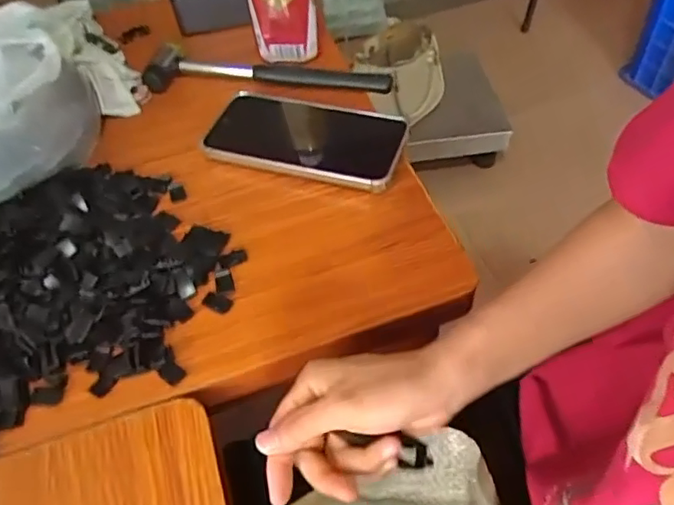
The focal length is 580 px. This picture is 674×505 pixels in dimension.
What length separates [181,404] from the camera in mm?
366

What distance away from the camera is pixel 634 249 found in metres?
0.346

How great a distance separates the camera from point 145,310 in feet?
1.310

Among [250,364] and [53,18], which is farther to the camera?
[53,18]

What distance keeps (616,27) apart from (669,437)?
1586 millimetres

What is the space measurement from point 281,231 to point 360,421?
17.6 centimetres

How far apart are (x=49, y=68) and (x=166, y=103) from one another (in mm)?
134

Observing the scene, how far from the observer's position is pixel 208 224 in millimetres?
456

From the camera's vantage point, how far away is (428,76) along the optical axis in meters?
1.065

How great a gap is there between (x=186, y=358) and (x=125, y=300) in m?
0.059

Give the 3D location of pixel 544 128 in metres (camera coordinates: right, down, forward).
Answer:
(0.513, -0.307, 1.424)

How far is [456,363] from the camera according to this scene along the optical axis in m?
0.330

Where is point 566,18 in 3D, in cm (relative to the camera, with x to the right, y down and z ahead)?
(59.4, -60.6, 148.5)

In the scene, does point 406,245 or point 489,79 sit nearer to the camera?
point 406,245

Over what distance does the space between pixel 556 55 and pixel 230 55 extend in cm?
114.8

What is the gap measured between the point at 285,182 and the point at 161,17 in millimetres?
264

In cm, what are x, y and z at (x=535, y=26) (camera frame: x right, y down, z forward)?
(51.1, -58.2, 147.6)

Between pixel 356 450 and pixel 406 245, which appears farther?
pixel 406 245

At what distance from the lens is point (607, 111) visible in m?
1.464

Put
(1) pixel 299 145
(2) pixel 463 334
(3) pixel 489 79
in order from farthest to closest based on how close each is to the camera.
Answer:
1. (3) pixel 489 79
2. (1) pixel 299 145
3. (2) pixel 463 334

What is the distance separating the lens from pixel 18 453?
0.355 meters

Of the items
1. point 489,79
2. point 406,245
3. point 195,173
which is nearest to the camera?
point 406,245

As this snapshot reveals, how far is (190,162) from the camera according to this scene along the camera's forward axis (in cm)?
50.5
